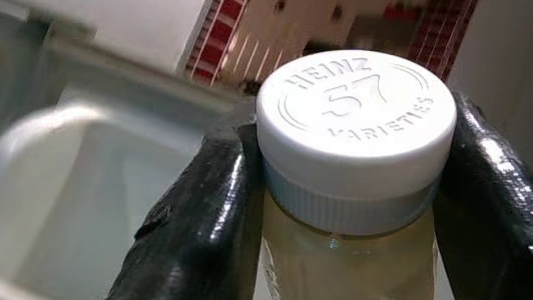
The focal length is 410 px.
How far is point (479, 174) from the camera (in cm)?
6.5
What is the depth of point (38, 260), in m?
0.229
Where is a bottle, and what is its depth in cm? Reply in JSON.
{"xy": [357, 123], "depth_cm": 6.9}
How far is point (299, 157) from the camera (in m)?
0.065
